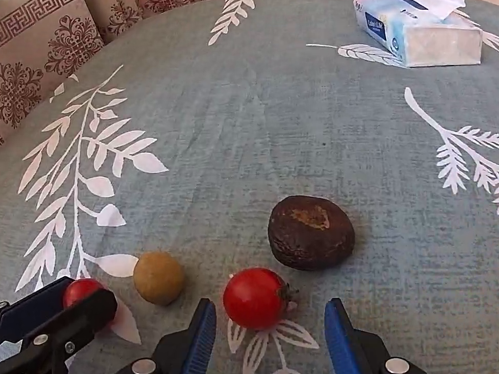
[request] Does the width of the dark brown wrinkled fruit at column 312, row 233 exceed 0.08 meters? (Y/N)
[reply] N
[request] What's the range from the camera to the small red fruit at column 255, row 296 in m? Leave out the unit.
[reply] 0.126
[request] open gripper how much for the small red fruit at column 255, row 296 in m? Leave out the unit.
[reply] 0.028
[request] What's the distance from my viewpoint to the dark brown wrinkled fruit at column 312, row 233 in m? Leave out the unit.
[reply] 0.138
